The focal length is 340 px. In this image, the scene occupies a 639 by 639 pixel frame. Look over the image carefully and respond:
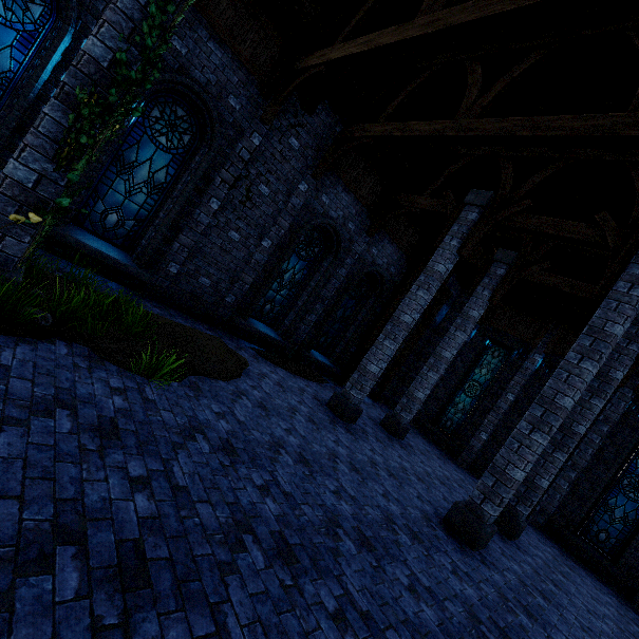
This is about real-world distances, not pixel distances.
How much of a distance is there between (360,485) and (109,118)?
252 inches

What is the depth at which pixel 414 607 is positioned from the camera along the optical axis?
3.67 m

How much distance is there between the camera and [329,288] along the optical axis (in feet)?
39.3

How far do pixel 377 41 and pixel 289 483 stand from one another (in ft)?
24.6

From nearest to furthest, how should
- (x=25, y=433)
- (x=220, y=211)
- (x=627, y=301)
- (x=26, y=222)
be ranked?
(x=25, y=433)
(x=26, y=222)
(x=627, y=301)
(x=220, y=211)

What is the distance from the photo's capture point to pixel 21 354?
3639 millimetres

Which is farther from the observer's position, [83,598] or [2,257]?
[2,257]

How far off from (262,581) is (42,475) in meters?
1.90

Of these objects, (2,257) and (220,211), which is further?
(220,211)

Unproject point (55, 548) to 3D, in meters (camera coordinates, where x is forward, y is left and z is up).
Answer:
(2.11, 1.65, -1.43)

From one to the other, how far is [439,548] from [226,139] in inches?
377

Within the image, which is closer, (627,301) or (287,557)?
(287,557)

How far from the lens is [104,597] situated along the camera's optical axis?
2019mm

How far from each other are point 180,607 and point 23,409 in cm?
215

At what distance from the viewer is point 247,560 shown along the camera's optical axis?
2.91m

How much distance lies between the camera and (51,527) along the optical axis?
221 cm

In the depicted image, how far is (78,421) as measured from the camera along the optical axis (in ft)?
10.6

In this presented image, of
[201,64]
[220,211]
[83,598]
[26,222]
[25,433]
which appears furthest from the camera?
[220,211]

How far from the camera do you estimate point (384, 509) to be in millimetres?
5549

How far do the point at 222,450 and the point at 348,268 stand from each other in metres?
8.86

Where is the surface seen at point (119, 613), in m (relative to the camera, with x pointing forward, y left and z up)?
(1.99, 1.18, -1.74)

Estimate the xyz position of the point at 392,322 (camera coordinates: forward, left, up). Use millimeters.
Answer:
(9311, -2016, -77)

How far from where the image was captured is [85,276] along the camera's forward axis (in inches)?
234
